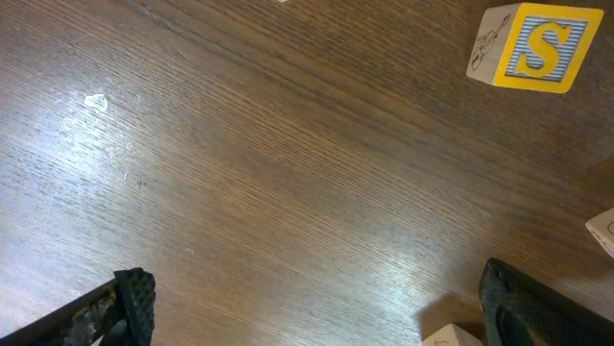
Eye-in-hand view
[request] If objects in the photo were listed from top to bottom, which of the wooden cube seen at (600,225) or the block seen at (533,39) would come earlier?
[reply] the block
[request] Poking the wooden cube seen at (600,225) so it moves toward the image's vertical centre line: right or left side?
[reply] right
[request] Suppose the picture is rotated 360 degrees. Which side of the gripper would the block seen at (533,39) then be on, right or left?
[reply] right
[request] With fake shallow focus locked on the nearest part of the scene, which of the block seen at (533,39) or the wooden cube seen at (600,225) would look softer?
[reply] the wooden cube
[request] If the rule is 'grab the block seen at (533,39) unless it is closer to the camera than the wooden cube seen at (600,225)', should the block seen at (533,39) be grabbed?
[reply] no
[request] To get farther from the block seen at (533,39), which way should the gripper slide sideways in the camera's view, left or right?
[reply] left
